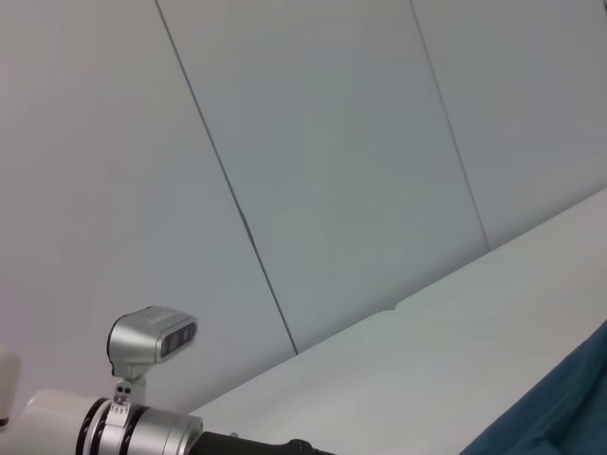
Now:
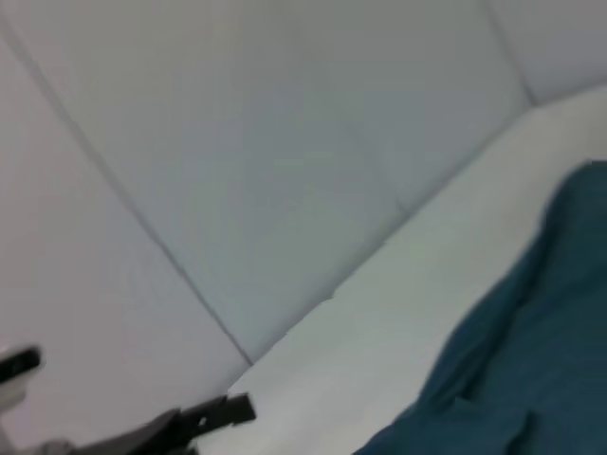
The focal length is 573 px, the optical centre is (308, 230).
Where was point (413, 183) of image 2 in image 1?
[504, 215]
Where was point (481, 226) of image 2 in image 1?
[572, 277]
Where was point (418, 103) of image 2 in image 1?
[531, 135]
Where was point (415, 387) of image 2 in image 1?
[471, 426]
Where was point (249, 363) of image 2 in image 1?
[295, 351]
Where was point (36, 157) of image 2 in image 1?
[145, 96]
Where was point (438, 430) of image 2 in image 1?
out of view
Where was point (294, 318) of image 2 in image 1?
[347, 319]
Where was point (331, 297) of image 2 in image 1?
[390, 308]
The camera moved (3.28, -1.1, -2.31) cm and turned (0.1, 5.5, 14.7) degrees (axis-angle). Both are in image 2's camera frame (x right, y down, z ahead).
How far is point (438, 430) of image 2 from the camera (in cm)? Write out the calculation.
Match in image 1: out of view, so can't triangulate
Depth ~ 46.4 cm
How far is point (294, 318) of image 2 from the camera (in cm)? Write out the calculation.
Match in image 1: (347, 319)
Lens distortion: small
Without the rotation = (347, 319) rotated by (-0.1, -5.5, -14.7) degrees = (314, 314)
Parallax in x = 314 - 294 = 20 px
Pixels from centre = 314 - 308 = 6 px
Depth = (focal length * move right - pixels from centre * move ahead) / parallax = (573 * 3.28 - 6 * (-2.31)) / 20 = (1879.44 - (-13.86)) / 20 = 1893.3 / 20 = 94.7 cm
